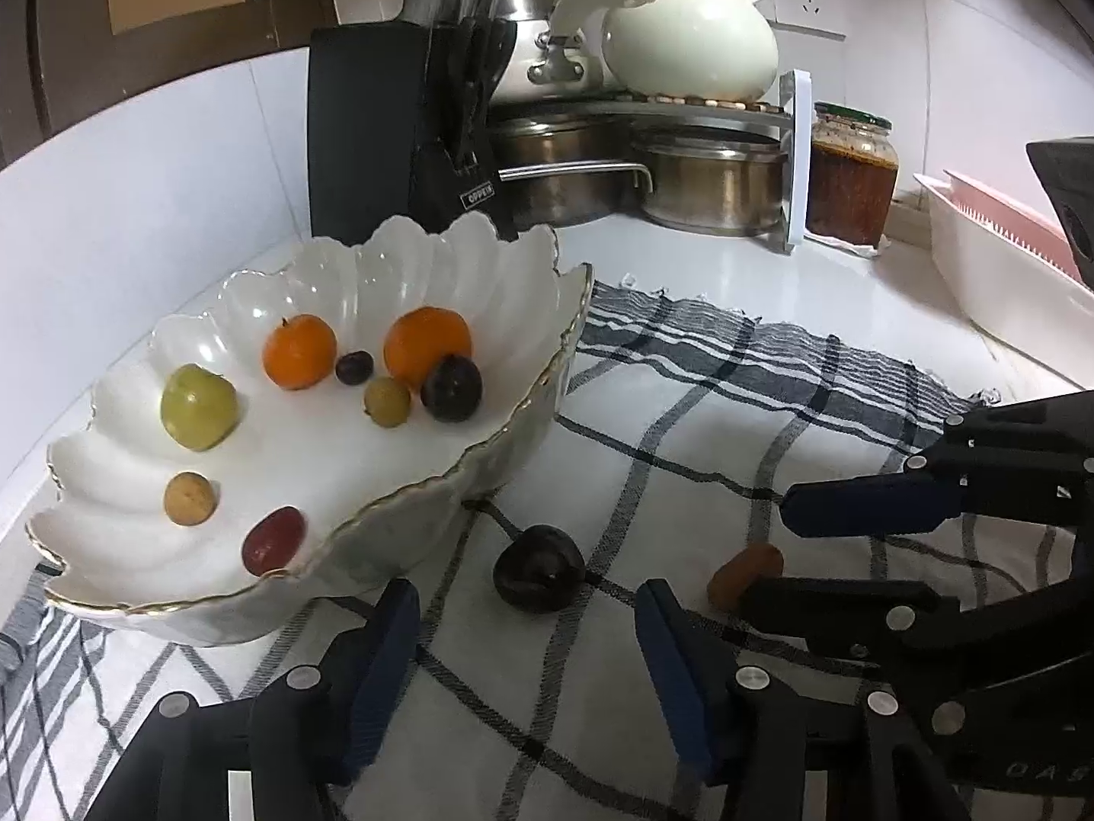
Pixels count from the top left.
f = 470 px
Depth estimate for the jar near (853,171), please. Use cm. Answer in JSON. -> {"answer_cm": 28.8}
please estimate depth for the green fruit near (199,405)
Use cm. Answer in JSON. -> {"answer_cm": 20.8}
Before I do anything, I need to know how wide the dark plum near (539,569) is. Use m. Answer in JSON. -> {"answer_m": 0.027}
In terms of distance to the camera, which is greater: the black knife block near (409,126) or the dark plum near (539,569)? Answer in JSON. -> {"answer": "black knife block"}
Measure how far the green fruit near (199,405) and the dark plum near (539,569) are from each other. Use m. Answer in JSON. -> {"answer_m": 0.203}
